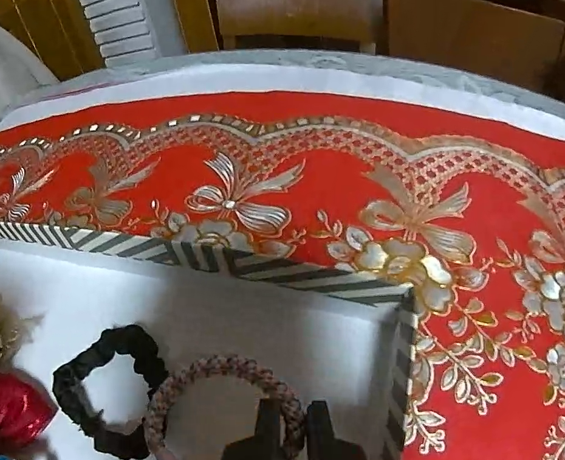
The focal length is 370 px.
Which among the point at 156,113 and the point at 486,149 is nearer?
the point at 486,149

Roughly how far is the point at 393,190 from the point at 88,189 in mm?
219

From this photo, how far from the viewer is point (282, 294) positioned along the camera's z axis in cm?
17.0

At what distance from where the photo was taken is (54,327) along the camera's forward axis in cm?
18.2

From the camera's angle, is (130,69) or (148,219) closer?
(148,219)

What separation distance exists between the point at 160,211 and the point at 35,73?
30.95 inches

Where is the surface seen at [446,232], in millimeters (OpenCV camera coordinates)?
(94, -2, 200)

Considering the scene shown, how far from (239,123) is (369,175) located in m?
0.11

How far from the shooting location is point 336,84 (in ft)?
1.01

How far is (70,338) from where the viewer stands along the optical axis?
17.6cm

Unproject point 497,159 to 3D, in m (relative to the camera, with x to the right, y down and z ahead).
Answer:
(0.157, -0.061, 0.241)

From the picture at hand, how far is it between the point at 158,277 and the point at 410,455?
0.15 metres

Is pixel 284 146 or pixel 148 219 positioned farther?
pixel 284 146

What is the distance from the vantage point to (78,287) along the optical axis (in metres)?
0.20

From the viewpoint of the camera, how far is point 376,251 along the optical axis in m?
0.20

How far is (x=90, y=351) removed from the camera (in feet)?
0.53

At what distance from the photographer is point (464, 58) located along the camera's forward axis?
22.98 inches
